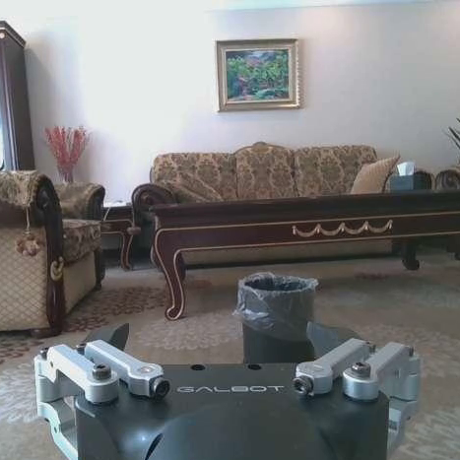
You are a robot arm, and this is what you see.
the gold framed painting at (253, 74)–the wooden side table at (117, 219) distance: 193 centimeters
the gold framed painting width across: 75 centimeters
